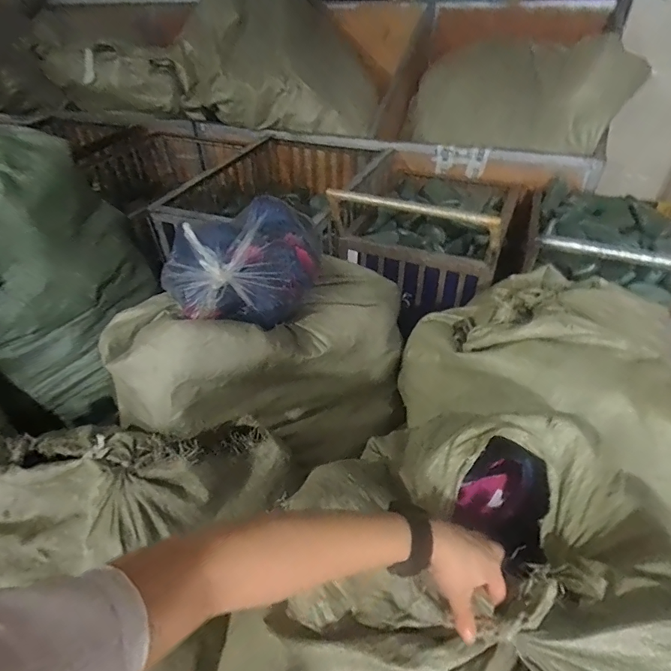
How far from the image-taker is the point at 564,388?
0.80 m

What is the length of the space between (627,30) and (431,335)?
202.7 cm

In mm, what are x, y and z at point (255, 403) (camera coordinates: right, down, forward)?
(-187, 159, 1017)

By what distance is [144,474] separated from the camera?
772mm

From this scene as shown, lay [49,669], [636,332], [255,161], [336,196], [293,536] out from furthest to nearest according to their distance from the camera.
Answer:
[255,161], [336,196], [636,332], [293,536], [49,669]

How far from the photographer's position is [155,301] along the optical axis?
45.63 inches

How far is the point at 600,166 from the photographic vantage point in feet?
5.25

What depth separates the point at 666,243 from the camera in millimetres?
1251

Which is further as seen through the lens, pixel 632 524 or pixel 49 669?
pixel 632 524

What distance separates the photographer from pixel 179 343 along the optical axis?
94.0cm

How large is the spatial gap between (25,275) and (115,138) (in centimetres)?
136.9

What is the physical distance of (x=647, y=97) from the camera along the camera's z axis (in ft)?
6.88

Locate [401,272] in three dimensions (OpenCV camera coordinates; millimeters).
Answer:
(216, -204, 1416)

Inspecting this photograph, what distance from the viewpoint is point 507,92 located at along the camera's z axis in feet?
5.76

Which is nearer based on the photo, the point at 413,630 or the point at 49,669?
the point at 49,669

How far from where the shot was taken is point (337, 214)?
1437mm

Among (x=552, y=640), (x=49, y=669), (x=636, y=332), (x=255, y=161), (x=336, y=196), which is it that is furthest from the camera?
(x=255, y=161)

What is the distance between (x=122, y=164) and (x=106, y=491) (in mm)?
1961

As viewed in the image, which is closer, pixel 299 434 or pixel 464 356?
pixel 464 356

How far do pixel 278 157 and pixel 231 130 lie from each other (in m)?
0.29

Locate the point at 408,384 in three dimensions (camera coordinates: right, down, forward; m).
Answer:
(0.192, 0.129, 1.143)

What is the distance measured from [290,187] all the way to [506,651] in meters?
1.97

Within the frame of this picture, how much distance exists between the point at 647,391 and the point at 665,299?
53.1cm
